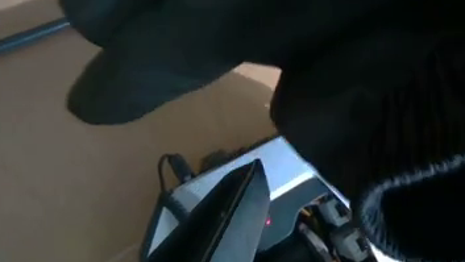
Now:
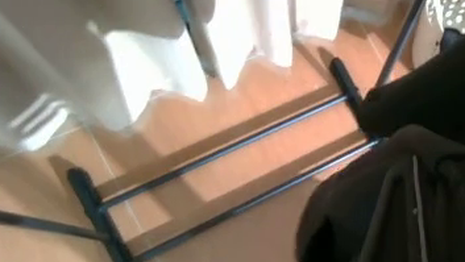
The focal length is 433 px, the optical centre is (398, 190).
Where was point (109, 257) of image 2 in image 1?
out of view
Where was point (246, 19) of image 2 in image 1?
out of view
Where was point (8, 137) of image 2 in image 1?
out of view
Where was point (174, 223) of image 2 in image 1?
out of view
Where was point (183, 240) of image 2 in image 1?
out of view
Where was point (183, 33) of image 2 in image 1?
out of view
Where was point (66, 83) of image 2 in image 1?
out of view
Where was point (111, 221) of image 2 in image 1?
out of view
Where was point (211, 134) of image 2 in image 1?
out of view
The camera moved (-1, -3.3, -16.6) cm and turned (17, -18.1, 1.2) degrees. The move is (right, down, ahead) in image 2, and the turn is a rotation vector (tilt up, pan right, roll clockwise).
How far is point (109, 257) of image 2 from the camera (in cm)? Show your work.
Match in image 1: out of view, so can't triangulate
Depth by eye ≈ 109.5 cm
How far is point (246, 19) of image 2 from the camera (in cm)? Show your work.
Match in image 1: out of view, so can't triangulate
Depth by eye ≈ 105.2 cm
